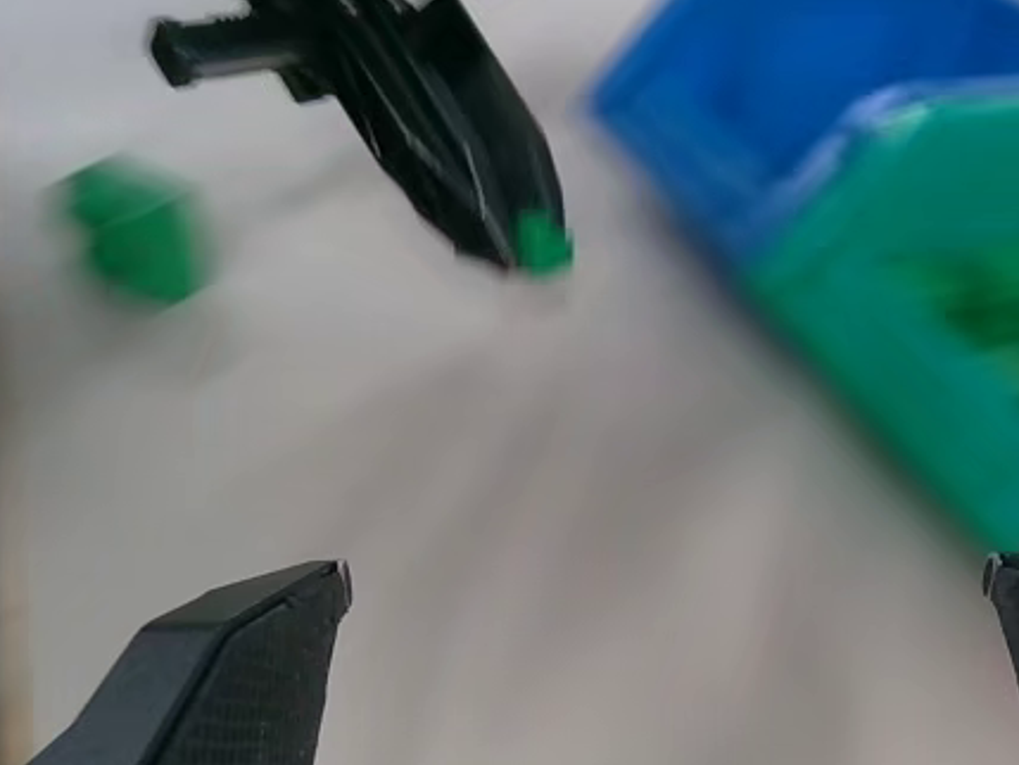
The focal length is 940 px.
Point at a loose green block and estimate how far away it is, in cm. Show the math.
Location: (136, 231)
Endpoints: (82, 250), (192, 214)
Size in pixels = sqrt((192 - 82)**2 + (250 - 214)**2) = 116 px
Actual size ~ 3.2 cm
Distance = focal length * actual size / size in pixels = 940 * 3.2 / 116 = 25.9 cm
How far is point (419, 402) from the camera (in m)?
0.268
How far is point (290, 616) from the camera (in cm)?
8.6
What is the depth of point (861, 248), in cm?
27.2
